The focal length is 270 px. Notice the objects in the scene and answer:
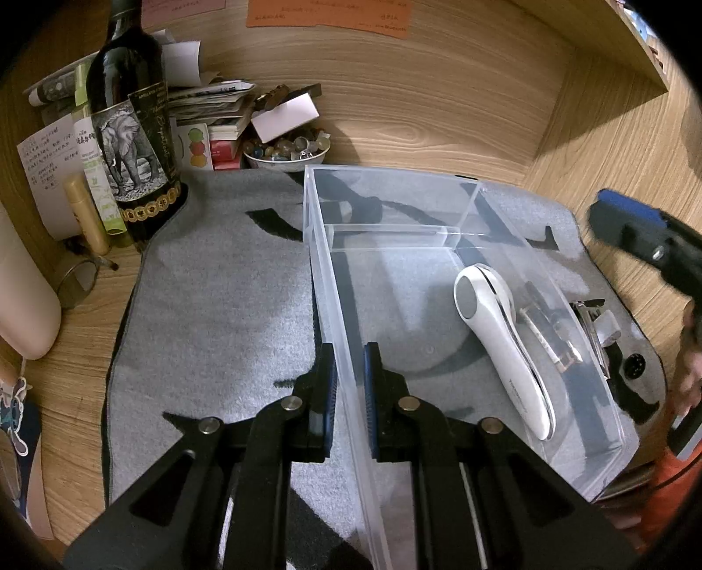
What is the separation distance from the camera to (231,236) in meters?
0.227

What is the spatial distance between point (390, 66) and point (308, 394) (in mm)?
386

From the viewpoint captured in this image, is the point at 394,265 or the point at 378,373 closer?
the point at 378,373

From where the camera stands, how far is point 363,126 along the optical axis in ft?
1.121

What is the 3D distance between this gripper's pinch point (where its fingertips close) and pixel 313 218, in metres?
0.077

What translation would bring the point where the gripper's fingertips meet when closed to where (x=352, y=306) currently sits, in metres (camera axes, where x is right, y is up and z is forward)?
(0.001, 0.018, 0.071)

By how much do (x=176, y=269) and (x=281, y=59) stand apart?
0.926 ft

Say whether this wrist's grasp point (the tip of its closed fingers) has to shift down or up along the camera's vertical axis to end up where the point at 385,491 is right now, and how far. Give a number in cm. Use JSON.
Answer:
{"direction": "down", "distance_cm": 8.5}

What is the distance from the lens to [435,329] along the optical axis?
198 mm

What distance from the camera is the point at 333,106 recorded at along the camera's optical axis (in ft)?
1.019

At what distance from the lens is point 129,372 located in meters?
0.135

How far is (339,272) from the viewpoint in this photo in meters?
0.220

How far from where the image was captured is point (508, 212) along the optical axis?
343 millimetres

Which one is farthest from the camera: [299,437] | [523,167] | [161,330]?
[523,167]

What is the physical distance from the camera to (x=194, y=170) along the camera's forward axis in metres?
0.233

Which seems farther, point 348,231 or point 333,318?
point 348,231

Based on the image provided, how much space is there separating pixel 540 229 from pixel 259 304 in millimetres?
398

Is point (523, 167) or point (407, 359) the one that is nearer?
point (407, 359)

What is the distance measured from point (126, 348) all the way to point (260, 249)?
0.471 ft

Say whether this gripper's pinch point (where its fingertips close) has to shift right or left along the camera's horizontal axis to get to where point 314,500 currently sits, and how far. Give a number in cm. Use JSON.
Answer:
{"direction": "left", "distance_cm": 2.0}

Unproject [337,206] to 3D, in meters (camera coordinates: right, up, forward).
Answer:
(-0.011, 0.063, 0.212)

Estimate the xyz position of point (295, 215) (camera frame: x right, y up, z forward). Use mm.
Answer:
(-54, 68, 257)

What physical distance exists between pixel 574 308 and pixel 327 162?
0.395m

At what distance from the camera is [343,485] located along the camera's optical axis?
0.397 ft

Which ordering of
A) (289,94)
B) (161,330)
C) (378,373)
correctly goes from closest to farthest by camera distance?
(378,373) → (161,330) → (289,94)

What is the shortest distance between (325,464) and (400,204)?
8.00 inches

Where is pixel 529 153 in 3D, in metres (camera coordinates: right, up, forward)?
(0.347, 0.253, 0.394)
